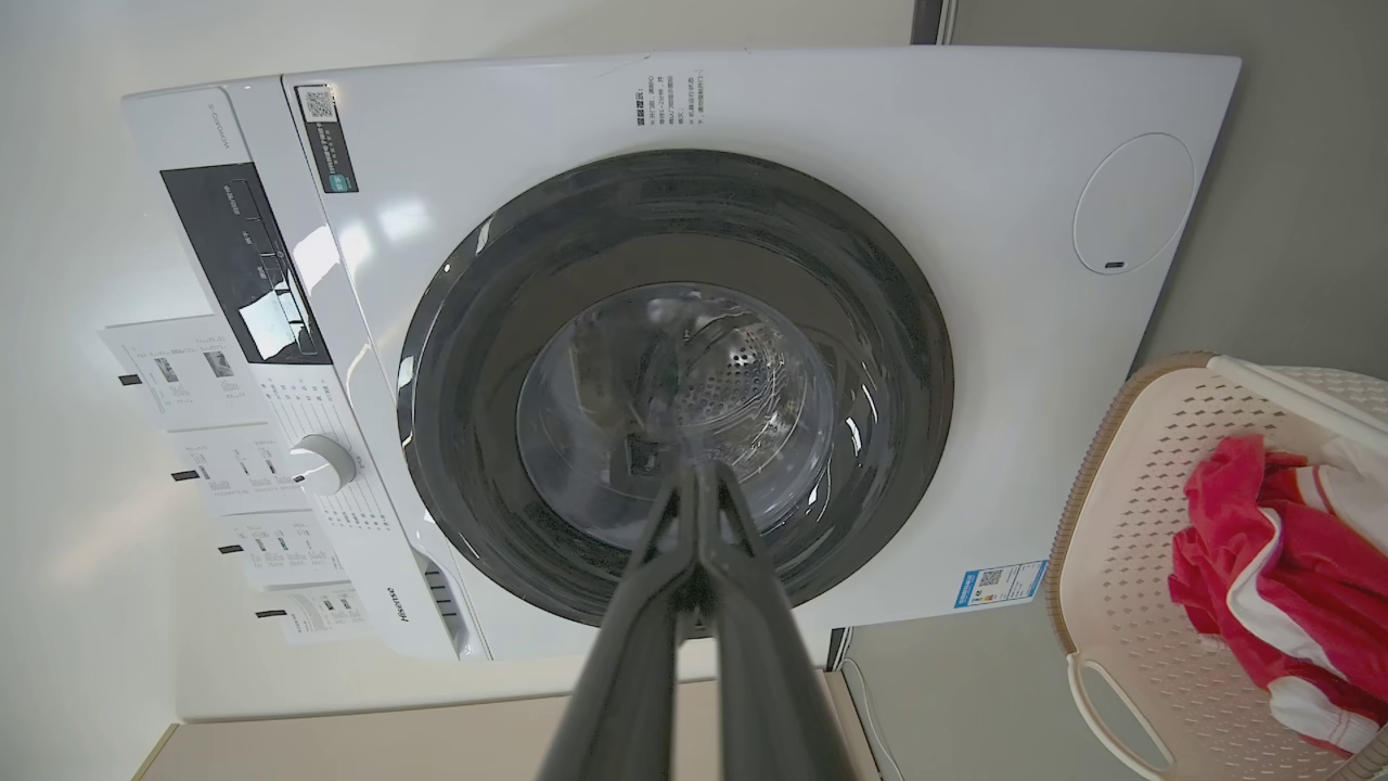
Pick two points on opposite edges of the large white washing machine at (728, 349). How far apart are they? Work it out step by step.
Physical size ≈ 87.1 cm
Endpoints: (253, 369), (1143, 332)
Size in the image = √((1143 − 253)² + (369 − 332)²) = 891 px
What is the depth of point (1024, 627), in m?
0.79
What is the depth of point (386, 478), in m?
0.55
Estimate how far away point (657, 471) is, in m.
0.59
